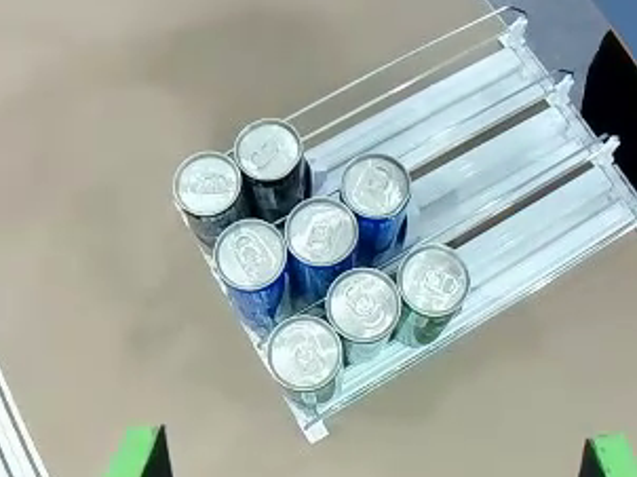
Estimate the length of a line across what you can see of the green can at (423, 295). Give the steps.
Actual span ≈ 4.4 cm
Edges: (401, 295), (464, 297)
Apparent span = √((464 − 401)² + (297 − 295)²) = 63 px
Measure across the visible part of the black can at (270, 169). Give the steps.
Actual span ≈ 4.7 cm
Edges: (246, 179), (305, 157)
Apparent span = √((305 − 246)² + (179 − 157)²) = 63 px
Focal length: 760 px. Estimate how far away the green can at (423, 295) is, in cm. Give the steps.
Depth = focal length × actual span / apparent span = 760 × 4.4 / 63 = 53.1 cm
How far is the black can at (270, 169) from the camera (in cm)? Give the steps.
Depth = focal length × actual span / apparent span = 760 × 4.7 / 63 = 56.7 cm
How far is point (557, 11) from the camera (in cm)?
182.4
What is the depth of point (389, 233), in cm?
57.4
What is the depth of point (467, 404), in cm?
63.6
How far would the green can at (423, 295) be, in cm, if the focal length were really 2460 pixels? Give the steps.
Depth = focal length × actual span / apparent span = 2460 × 4.4 / 63 = 171.8 cm
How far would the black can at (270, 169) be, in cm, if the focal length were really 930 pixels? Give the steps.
Depth = focal length × actual span / apparent span = 930 × 4.7 / 63 = 69.4 cm
